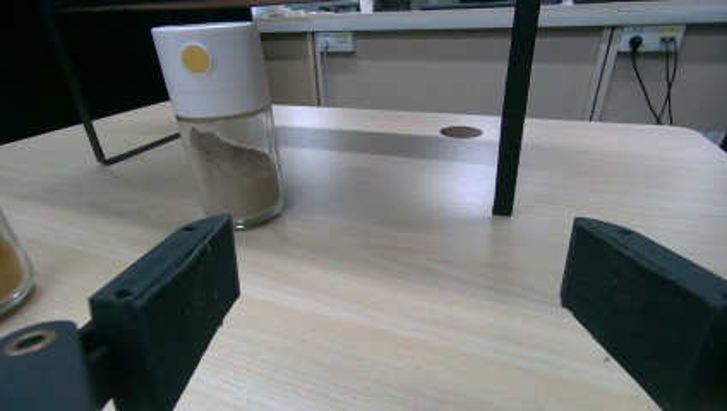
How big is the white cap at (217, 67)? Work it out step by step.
True span ~ 7.6 cm
Edge pixels: (163, 76), (262, 60)
Span in the image = sqrt((262 - 163)**2 + (76 - 60)**2) = 100 px
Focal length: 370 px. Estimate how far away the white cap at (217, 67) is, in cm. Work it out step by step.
Depth = focal length * true span / span in the image = 370 * 7.6 / 100 = 28.1 cm
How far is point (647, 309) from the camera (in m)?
0.07
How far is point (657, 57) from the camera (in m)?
1.14
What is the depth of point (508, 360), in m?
0.20
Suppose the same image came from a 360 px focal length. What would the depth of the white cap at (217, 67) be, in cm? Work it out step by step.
Depth = focal length * true span / span in the image = 360 * 7.6 / 100 = 27.4 cm
